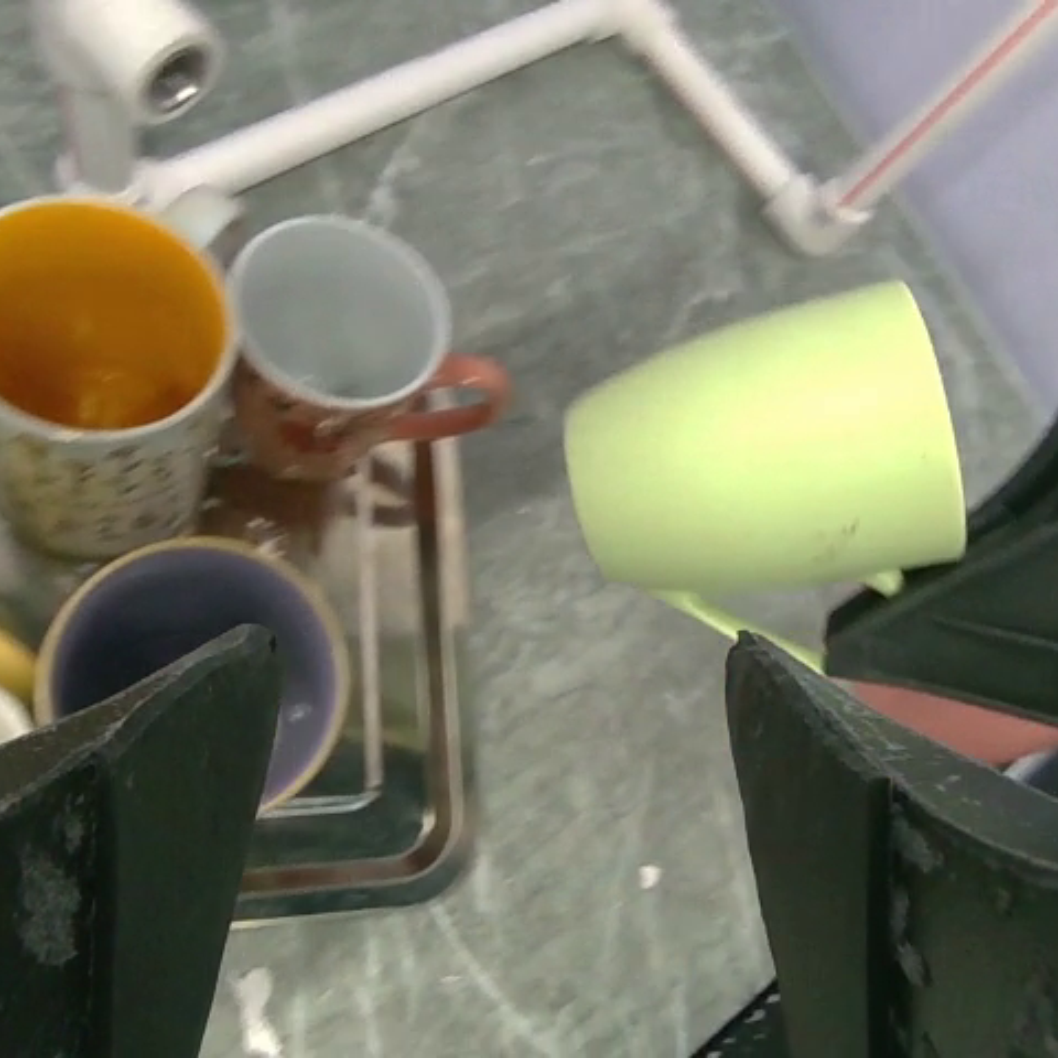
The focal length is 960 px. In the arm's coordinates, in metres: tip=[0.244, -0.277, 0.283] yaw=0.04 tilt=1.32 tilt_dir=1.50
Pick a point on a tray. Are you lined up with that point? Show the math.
Tray: pixel (364, 847)
Spot straight below the gripper: (256, 825)
Gap right in the picture: about 0.045 m
Gap up in the picture: about -0.006 m
Picture right, in the arm's axes = (cos(yaw), sin(yaw)) = (cos(0.04), sin(0.04)) = (0.999, 0.040)
Picture up, in the arm's axes = (-sin(yaw), cos(yaw)) = (-0.040, 0.999)
Move = gap right * picture right + gap up * picture up = 0.045 * (0.999, 0.040) + (-0.006) * (-0.040, 0.999) = (0.045, -0.004) m
Target = tip + move = (0.244, -0.277) + (0.045, -0.004) = (0.289, -0.281) m
Length of the move = sqrt(0.045^2 + (-0.004)^2) = 0.045 m
Lined up (within 0.02 m)? 0.045 >= 0.02, so no
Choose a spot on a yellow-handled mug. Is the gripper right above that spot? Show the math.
Yellow-handled mug: pixel (765, 479)
Spot straight below the gripper: (256, 825)
Gap right in the picture: about 0.093 m
Gap up in the picture: about 0.072 m
Picture right, in the arm's axes = (cos(yaw), sin(yaw)) = (cos(0.04), sin(0.04)) = (0.999, 0.040)
Picture up, in the arm's axes = (-sin(yaw), cos(yaw)) = (-0.040, 0.999)
Move = gap right * picture right + gap up * picture up = 0.093 * (0.999, 0.040) + 0.072 * (-0.040, 0.999) = (0.090, 0.076) m
Target = tip + move = (0.244, -0.277) + (0.090, 0.076) = (0.334, -0.201) m
Length of the move = sqrt(0.090^2 + 0.076^2) = 0.118 m
Lined up (within 0.02 m)? 0.118 >= 0.02, so no
